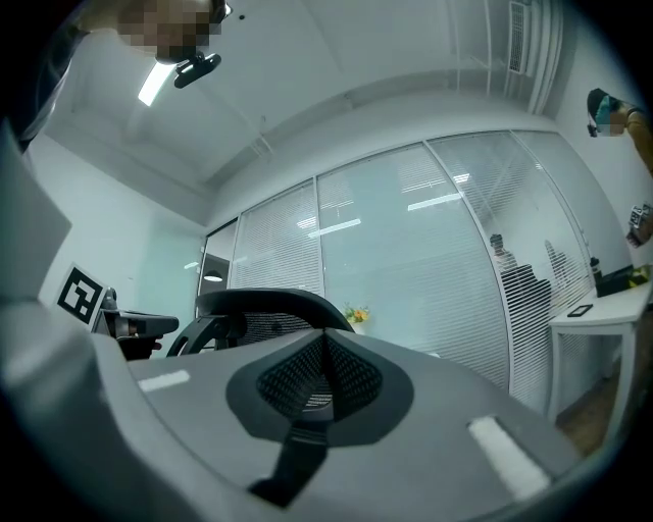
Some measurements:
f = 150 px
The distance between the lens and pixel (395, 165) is one hundred nine centimetres.
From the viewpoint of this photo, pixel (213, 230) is one hundred ninety-seven centimetres away.
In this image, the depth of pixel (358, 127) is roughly one hundred forty centimetres.
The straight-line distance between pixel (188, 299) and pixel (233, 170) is two hundred sixteen centimetres.
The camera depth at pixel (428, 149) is one hundred one centimetres.
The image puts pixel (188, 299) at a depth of one hundred sixty centimetres.
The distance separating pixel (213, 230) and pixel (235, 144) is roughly one hundred thirty-one centimetres.
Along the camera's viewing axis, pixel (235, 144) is one hundred seventy-three centimetres out.
